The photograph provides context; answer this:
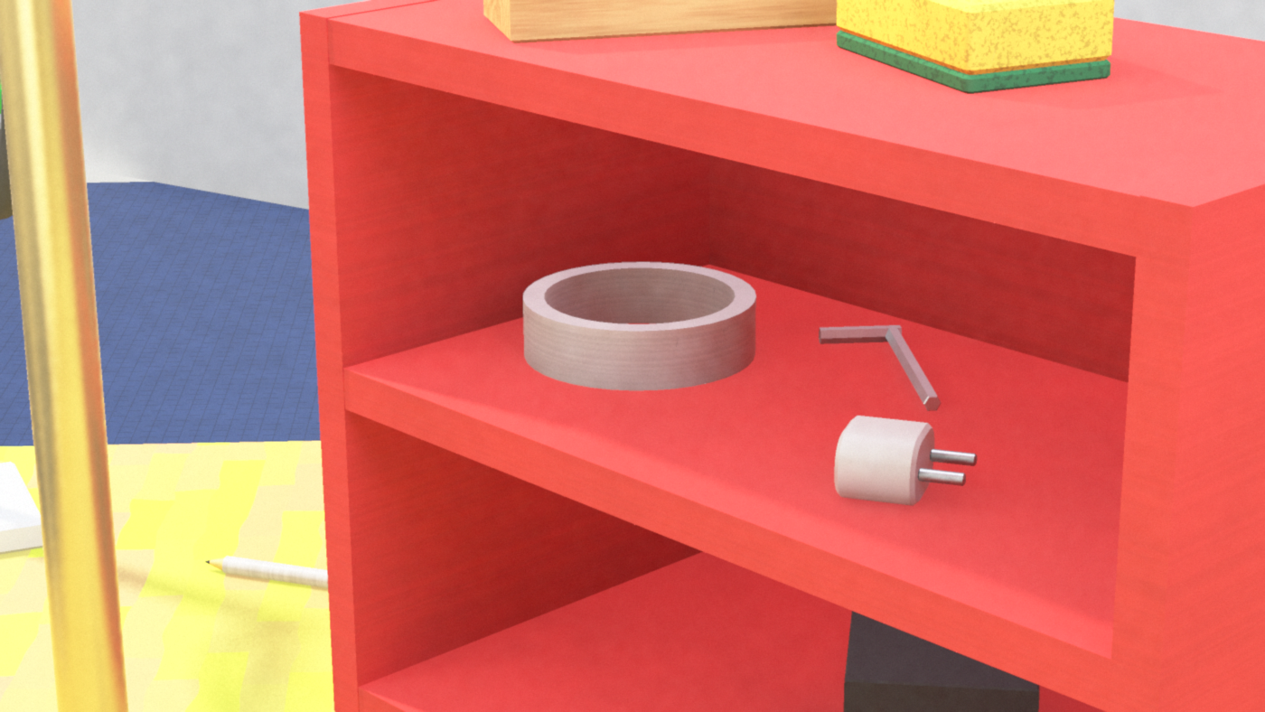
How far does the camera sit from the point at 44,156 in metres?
0.792

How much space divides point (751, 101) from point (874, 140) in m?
0.062

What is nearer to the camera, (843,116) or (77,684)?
(843,116)

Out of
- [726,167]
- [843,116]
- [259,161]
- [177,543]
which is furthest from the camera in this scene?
[259,161]

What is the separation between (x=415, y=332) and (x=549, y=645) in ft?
0.507

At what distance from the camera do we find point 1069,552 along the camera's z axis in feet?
2.568

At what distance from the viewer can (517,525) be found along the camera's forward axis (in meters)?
1.047

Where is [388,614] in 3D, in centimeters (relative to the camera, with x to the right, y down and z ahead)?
(-10.1, 10.7, 100.7)

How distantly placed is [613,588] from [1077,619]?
39.0 centimetres

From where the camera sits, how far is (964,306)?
99.0cm

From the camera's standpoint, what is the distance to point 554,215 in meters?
1.021

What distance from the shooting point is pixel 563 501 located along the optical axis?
1.064m

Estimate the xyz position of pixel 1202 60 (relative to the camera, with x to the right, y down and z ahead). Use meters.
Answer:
(0.195, -0.101, 0.834)

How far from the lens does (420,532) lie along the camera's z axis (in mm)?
1009

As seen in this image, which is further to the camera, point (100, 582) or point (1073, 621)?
point (100, 582)

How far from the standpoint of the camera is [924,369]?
95.5cm

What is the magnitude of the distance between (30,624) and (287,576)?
0.391 feet
